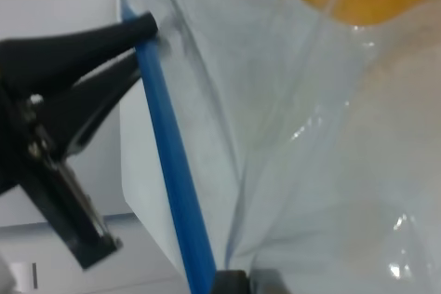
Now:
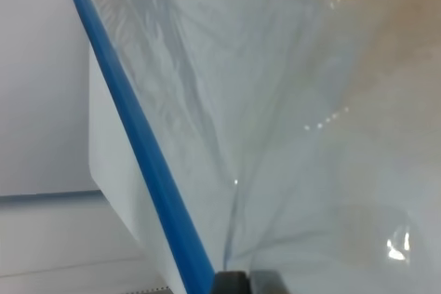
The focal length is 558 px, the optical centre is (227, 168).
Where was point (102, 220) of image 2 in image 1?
[137, 242]
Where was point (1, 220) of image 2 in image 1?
[39, 245]
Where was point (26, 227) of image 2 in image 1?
[63, 252]
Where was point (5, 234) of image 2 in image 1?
[43, 260]
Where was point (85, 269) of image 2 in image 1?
[121, 291]
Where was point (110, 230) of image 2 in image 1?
[144, 252]
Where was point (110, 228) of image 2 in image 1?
[144, 250]
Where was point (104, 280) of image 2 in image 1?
out of view
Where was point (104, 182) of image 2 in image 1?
[137, 204]
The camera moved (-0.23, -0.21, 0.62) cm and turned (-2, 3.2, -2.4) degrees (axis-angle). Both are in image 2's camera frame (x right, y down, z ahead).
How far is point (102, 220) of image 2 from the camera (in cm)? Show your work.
In image 1: (137, 242)
Lens distortion: small
Without the rotation = (137, 242) rotated by (2, -3.2, 2.4) degrees = (102, 218)
Disparity in y = 218 − 220 = -2 px, too small to triangulate
Estimated depth ≈ 128.1 cm
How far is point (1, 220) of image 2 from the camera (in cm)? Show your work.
In image 1: (39, 245)
Lens distortion: small
Without the rotation = (39, 245) rotated by (2, -3.2, 2.4) degrees = (2, 218)
Disparity in y = 218 − 220 = -2 px, too small to triangulate
Estimated depth ≈ 119.6 cm
